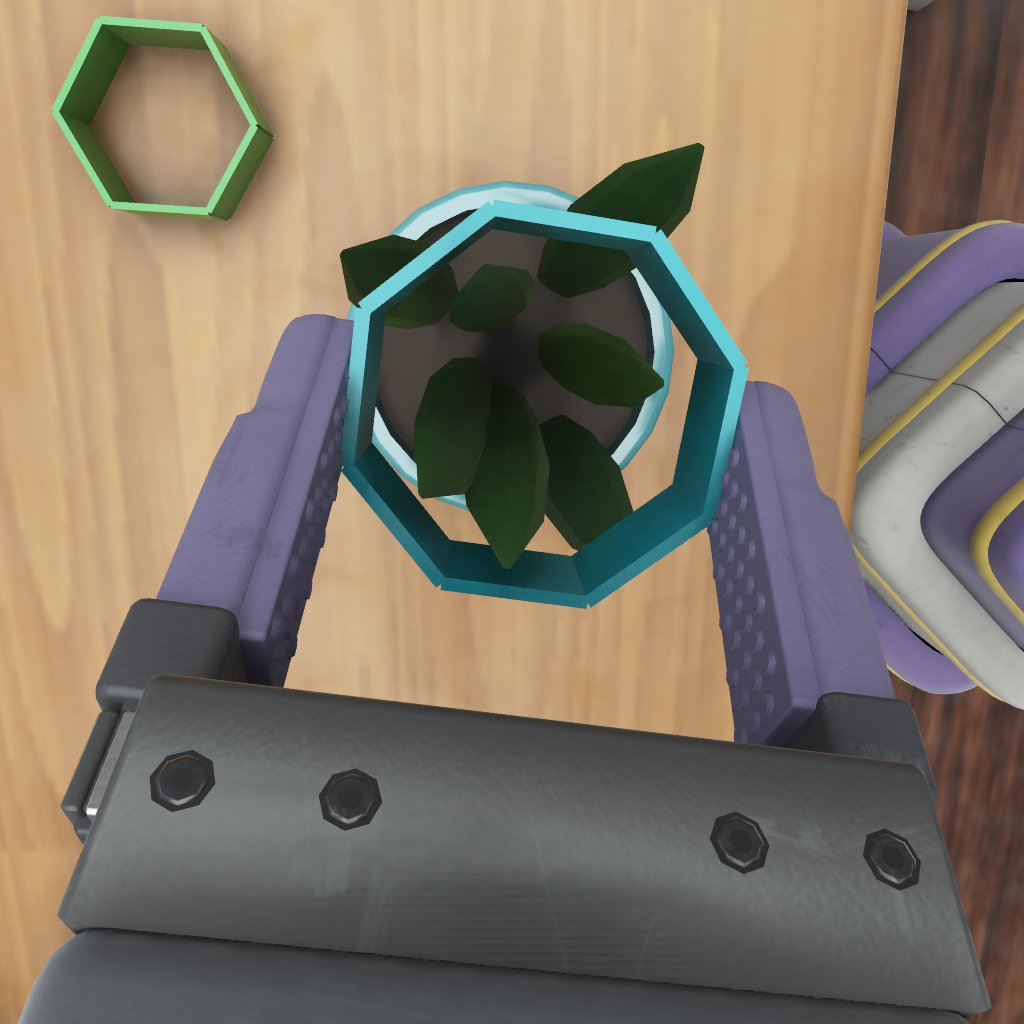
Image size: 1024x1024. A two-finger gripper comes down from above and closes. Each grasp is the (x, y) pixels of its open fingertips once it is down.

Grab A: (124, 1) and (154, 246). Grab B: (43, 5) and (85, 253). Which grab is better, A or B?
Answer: A

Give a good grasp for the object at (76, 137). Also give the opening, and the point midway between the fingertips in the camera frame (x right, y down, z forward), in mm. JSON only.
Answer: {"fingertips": [[127, 249], [226, 0]], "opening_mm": 82, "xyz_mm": [-106, -120, 258]}

